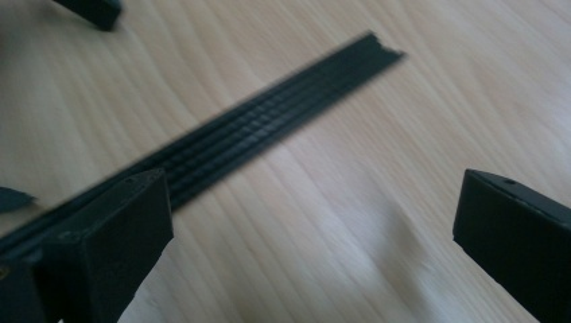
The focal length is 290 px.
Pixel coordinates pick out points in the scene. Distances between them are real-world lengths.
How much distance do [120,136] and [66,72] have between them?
0.160 ft

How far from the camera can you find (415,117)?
5.33 inches

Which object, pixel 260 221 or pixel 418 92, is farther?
pixel 418 92

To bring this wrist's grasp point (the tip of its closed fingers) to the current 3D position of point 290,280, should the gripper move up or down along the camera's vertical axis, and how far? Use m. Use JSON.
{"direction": "down", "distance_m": 0.038}

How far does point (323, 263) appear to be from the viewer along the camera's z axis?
112mm

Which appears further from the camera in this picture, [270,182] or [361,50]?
[361,50]

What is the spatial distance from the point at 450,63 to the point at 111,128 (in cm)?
16.7

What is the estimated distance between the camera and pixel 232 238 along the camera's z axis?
11.5 centimetres

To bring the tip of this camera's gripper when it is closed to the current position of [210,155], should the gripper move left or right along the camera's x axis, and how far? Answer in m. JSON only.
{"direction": "left", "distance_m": 0.040}

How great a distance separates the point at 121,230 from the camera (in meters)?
0.063

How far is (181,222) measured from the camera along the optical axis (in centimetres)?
11.7

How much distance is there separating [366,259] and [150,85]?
12.5 centimetres

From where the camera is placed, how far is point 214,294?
0.108m

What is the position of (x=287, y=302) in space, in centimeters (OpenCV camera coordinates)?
(0.1, 5.2, 10.7)

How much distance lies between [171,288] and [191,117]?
72 millimetres

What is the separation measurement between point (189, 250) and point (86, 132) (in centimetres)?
7.3

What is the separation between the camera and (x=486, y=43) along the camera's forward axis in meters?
0.152

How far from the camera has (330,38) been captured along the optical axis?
15.2 cm

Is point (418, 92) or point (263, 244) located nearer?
point (263, 244)

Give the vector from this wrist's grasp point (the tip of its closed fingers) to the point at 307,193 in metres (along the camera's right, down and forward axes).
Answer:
(0.001, 0.007, 0.009)

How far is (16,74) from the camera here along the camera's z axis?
14.2cm

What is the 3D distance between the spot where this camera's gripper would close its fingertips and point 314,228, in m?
0.021

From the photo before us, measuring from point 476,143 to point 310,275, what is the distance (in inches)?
3.71

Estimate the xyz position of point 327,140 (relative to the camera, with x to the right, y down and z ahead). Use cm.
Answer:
(1.9, -0.9, 13.1)

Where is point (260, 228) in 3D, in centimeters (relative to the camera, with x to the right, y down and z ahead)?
(-1.0, 2.7, 11.6)
